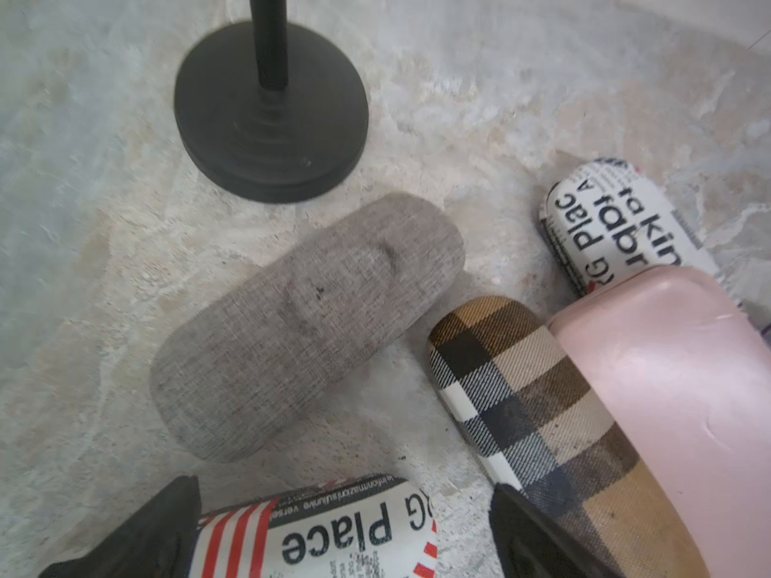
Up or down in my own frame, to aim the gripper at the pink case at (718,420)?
Down

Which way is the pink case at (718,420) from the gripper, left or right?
Right

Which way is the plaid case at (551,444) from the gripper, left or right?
Right

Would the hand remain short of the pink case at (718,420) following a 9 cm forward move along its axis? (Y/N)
N

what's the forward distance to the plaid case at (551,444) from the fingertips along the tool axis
0.04 m

